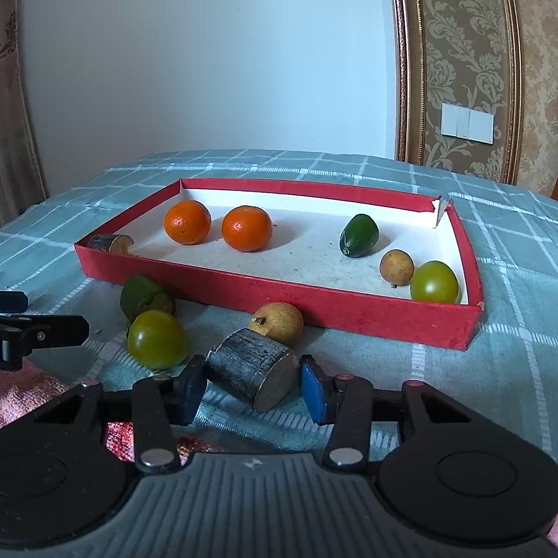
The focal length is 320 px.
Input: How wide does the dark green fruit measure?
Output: 2.9 centimetres
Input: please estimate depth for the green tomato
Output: 18.0 centimetres
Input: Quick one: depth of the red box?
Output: 18.8 centimetres
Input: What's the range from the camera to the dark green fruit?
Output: 24.8 centimetres
